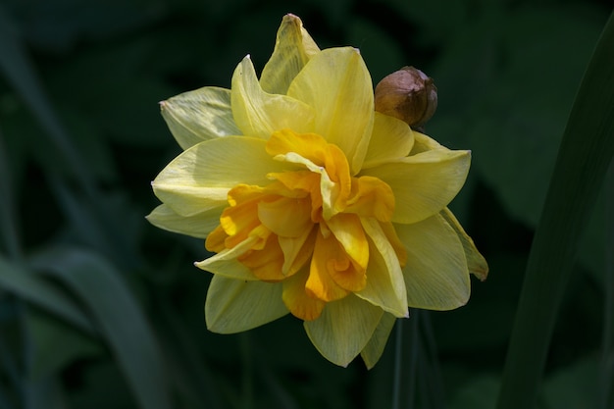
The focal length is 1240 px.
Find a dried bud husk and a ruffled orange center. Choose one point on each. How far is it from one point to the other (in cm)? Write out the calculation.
Dried bud husk: pixel (407, 96), depth ≈ 27.7 cm
Ruffled orange center: pixel (305, 224), depth ≈ 29.7 cm
Difference in the image plane ≈ 3.7 cm
Depth difference = 29.7 − 27.7 = 2.0 cm
Total distance = √(difference in the image plane² + depth difference²) = √(3.7² + 2.0²) = 4.2 cm
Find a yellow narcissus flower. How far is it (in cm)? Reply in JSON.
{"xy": [316, 200], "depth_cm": 29.3}
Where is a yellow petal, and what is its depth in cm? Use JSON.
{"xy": [213, 173], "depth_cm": 30.2}
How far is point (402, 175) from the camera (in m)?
0.293
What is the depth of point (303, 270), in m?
0.301
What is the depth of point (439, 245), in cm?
28.7
